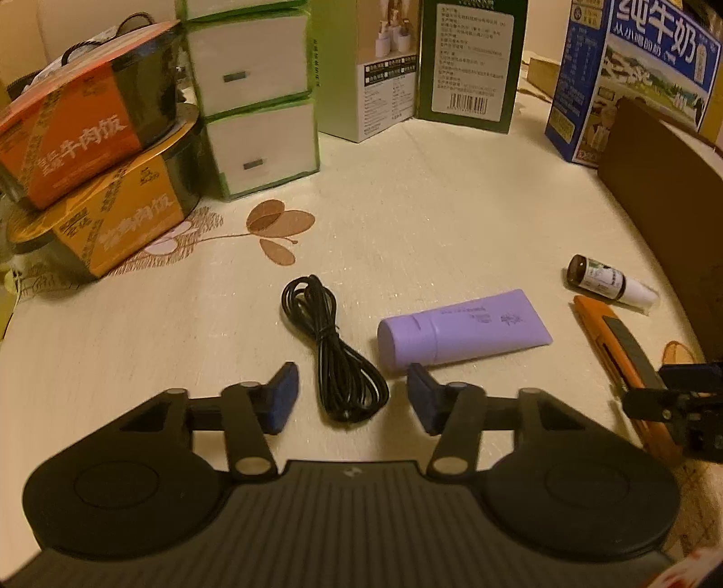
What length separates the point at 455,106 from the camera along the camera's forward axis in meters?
0.376

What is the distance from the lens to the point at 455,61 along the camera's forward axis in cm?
33.0

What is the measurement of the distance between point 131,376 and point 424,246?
22.4 cm

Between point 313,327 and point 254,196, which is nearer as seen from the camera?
point 313,327

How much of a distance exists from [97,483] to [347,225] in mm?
239

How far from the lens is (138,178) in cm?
20.4

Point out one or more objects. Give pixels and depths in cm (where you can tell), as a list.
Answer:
- purple tube (465, 328): 17.2 cm
- coiled black cable (336, 353)

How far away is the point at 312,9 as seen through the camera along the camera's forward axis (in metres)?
0.253

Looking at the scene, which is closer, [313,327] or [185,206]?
[313,327]

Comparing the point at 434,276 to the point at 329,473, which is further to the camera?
the point at 434,276

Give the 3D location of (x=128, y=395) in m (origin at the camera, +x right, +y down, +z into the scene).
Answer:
(-0.139, 0.067, 0.168)

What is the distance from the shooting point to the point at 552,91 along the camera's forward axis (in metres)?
0.532

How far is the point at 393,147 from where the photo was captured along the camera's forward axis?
0.346 meters

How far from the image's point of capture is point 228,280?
0.226 meters

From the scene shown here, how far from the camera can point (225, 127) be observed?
0.239 metres

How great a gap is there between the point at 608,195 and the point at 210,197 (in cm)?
43.7

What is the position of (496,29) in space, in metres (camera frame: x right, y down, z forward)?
(0.170, -0.302, 0.282)

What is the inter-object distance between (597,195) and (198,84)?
0.410 meters
